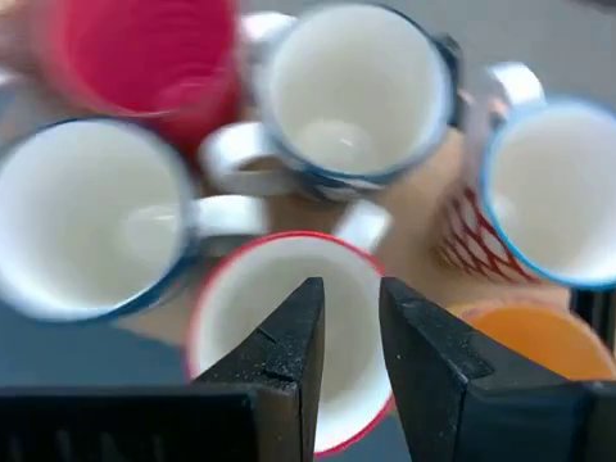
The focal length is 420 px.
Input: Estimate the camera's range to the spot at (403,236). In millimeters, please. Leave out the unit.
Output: 283
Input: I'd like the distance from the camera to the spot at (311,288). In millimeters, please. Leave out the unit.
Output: 97
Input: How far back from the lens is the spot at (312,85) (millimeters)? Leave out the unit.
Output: 206
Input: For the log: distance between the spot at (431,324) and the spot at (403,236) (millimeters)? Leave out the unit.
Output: 211
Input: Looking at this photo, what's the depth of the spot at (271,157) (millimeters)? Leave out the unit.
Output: 194
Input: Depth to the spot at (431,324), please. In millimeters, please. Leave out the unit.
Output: 77
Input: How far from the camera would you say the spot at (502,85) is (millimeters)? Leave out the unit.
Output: 200
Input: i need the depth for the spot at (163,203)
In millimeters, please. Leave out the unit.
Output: 183
